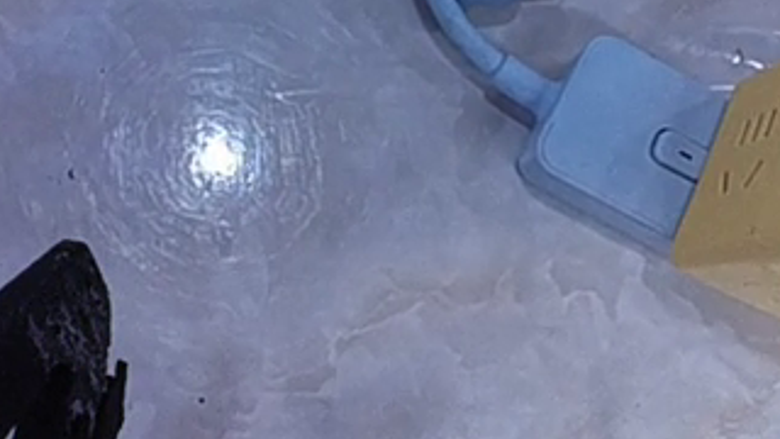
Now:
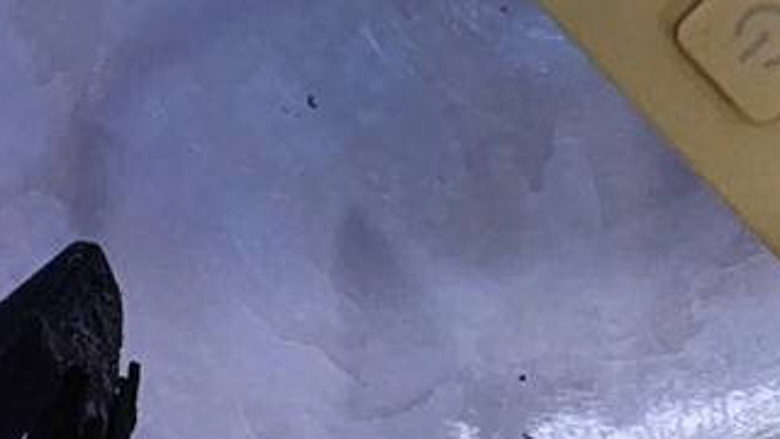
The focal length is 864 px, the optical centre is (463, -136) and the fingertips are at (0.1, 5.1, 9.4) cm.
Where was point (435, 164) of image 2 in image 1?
[151, 231]
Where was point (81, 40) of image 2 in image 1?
out of view
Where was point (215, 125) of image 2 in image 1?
out of view
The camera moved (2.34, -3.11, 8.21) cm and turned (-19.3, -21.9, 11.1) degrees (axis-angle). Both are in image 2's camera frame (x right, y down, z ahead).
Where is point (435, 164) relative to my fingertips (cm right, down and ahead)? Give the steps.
In image 1: (151, 231)
Lens distortion: too large to triangulate
Depth by eye ≈ 16.2 cm
Right of the camera ≈ -0.6 cm
Down from the camera ≈ 5.9 cm
From the fingertips = (right, down, depth) - fingertips = (-0.6, 5.9, 16.2) - (0.1, 5.1, 9.4) = (-0.7, 0.8, 6.8) cm
Between the fingers? no
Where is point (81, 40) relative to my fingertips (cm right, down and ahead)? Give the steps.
In image 1: out of view, so can't triangulate
Depth by eye ≈ 18.3 cm
Right of the camera ≈ -8.8 cm
Down from the camera ≈ 4.0 cm
From the fingertips = (right, down, depth) - fingertips = (-8.8, 4.0, 18.3) - (0.1, 5.1, 9.4) = (-8.9, -1.1, 8.9) cm
Between the fingers? no
